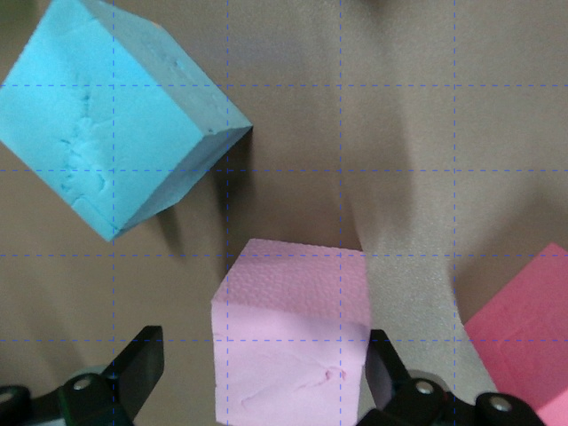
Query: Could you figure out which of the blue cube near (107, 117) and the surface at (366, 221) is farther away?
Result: the surface at (366, 221)
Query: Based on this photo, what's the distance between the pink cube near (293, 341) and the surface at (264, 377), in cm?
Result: 2.2 centimeters
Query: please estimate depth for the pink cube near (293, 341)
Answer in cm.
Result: 12.8 centimeters
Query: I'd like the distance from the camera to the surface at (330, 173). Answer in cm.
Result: 16.6 centimeters
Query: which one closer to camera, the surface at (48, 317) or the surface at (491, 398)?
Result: the surface at (491, 398)
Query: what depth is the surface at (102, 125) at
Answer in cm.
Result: 11.4 centimeters
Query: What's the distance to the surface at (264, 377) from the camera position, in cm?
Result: 13.6 centimeters
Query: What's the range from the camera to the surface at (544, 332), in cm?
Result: 13.6 centimeters
